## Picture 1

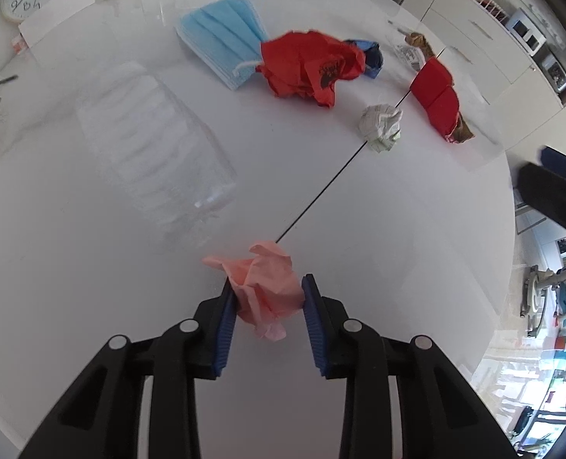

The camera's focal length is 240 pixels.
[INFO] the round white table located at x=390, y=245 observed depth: 6.3 inches.
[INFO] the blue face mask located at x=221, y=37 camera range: 6.1 inches.
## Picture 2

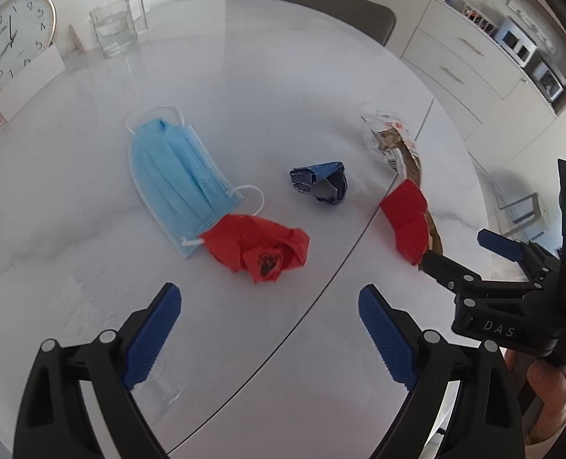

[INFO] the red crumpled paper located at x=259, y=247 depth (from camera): 6.3 inches.
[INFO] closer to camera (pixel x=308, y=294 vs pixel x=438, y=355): Pixel x=438, y=355.
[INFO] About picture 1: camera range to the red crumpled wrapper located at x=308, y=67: 5.5 inches.
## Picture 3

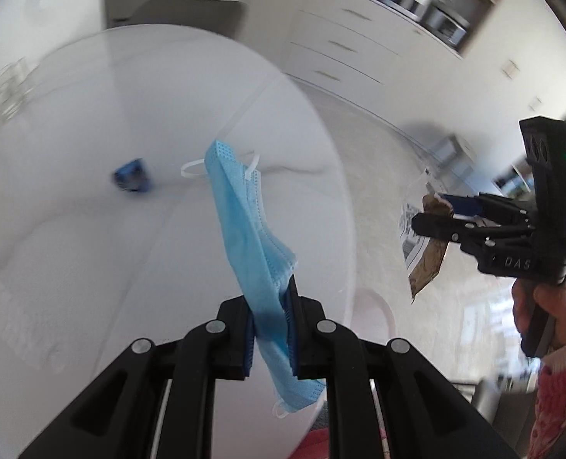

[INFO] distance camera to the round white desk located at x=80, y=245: 8.2 inches.
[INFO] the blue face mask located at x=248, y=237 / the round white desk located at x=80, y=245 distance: 10.1 inches.
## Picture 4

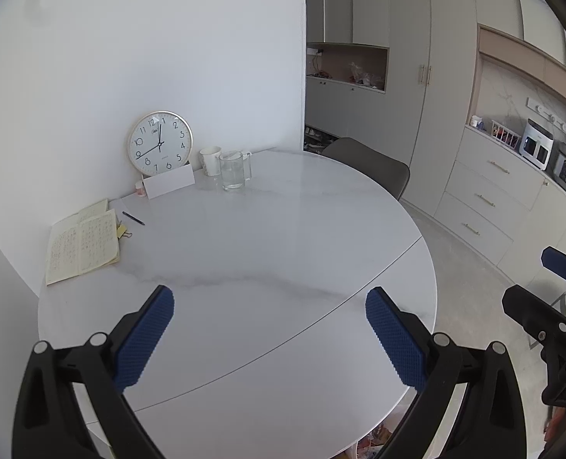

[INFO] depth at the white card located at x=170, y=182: 31.5 inches.
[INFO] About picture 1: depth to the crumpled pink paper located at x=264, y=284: 4.2 inches.
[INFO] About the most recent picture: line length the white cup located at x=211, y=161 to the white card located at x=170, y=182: 7.1 inches.
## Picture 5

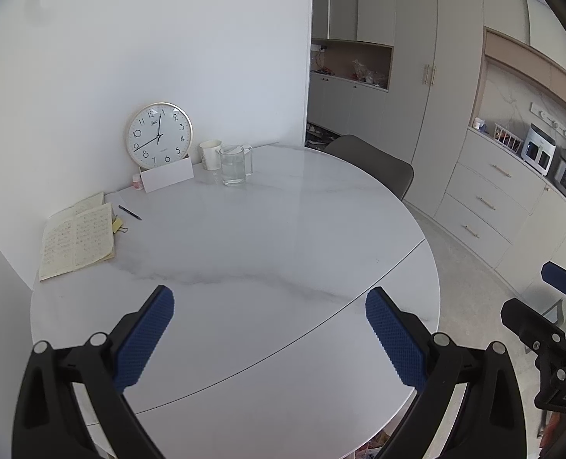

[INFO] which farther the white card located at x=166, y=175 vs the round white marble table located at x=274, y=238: The white card.
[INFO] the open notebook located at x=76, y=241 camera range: 20.5 inches.
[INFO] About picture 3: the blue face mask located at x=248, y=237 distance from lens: 3.7 inches.
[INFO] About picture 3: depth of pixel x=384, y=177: 60.0 inches.
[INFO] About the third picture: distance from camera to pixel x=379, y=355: 2.6 inches.
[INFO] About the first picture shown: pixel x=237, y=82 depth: 6.6 inches.
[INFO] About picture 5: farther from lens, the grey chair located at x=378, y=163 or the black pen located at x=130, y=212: The grey chair.
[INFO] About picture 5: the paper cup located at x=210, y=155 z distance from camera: 32.7 inches.
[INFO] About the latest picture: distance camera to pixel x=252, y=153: 39.5 inches.
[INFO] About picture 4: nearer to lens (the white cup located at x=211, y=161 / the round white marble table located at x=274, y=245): The round white marble table.
